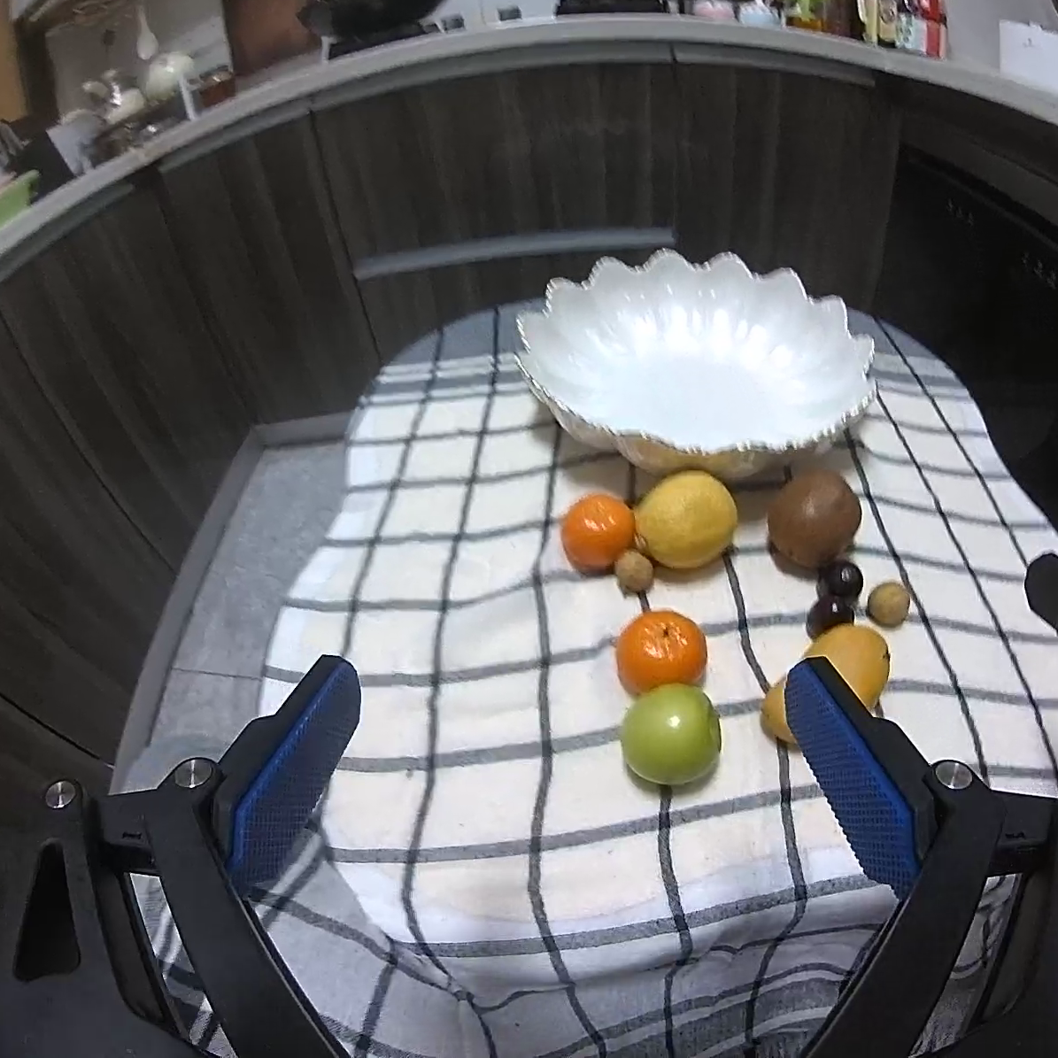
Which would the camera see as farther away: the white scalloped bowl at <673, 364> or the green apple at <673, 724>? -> The white scalloped bowl is deeper.
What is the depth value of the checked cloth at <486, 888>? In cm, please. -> That's 21.1 cm.
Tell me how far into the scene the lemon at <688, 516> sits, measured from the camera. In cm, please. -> The lemon at <688, 516> sits about 30.3 cm away.
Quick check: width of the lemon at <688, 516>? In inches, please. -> Around 2.4 in, I'd say.
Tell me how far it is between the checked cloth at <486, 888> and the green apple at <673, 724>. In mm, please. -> Best guess: 121 mm.
